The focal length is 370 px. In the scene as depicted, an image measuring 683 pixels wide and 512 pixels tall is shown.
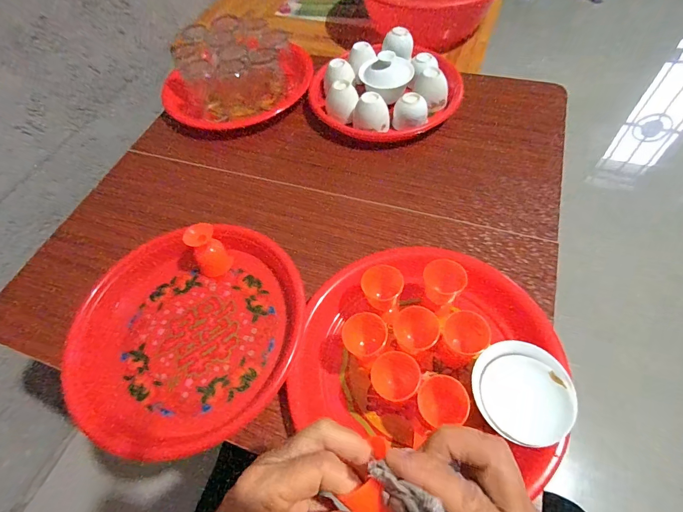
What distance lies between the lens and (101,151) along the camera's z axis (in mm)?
759

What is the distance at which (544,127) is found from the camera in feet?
1.781

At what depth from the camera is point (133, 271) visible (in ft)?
1.475

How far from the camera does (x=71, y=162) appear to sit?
71.3cm

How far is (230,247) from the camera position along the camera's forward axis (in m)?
0.454

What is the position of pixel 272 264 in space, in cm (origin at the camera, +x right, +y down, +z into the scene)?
(-8.3, 1.1, 44.4)

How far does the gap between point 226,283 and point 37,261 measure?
283 millimetres

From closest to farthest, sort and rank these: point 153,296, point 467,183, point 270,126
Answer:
1. point 153,296
2. point 467,183
3. point 270,126

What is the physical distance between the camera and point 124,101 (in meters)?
0.777

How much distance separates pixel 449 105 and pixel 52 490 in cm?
122.6

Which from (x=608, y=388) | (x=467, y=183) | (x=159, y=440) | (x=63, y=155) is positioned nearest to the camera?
(x=159, y=440)

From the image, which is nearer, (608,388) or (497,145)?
(497,145)

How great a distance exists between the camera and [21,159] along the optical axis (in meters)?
0.641

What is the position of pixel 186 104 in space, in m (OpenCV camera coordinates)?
(-0.266, -0.260, 0.628)

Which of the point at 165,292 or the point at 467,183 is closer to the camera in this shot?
the point at 165,292

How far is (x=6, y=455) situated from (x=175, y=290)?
26.40 inches

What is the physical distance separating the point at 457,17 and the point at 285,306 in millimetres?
731

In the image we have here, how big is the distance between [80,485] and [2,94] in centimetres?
92.5

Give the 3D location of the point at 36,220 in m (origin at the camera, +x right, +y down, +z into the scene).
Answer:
(-0.572, -0.066, 0.686)

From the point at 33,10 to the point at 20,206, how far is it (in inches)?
12.99

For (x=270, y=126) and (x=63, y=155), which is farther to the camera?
(x=63, y=155)

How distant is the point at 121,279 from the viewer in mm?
444

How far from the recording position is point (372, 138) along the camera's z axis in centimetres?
56.2
